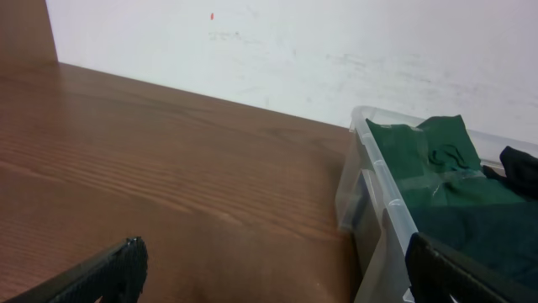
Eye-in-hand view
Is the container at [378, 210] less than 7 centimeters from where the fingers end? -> No
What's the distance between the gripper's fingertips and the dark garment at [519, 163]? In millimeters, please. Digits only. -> 366
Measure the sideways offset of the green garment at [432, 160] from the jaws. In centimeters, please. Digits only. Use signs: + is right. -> 17.5
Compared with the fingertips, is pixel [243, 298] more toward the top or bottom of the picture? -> Bottom
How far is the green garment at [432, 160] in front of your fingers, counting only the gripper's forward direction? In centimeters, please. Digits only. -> 18.8
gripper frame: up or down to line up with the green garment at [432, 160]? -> down
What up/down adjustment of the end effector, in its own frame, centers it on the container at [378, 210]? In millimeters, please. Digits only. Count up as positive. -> -69
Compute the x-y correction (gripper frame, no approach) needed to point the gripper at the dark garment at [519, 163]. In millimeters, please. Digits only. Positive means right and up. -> (292, -79)
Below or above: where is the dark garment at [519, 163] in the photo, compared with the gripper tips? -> Above
